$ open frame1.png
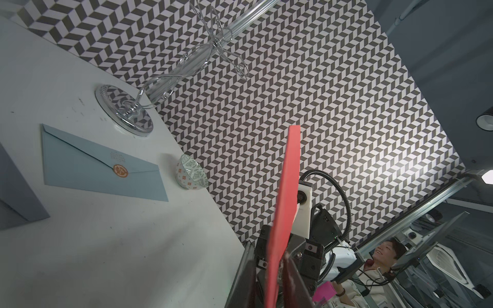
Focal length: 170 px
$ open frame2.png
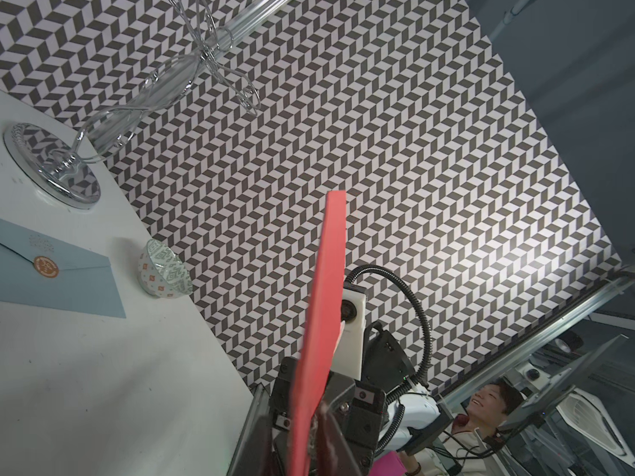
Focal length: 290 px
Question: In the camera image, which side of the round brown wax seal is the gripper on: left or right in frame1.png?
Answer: right

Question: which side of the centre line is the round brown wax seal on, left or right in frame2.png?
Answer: left

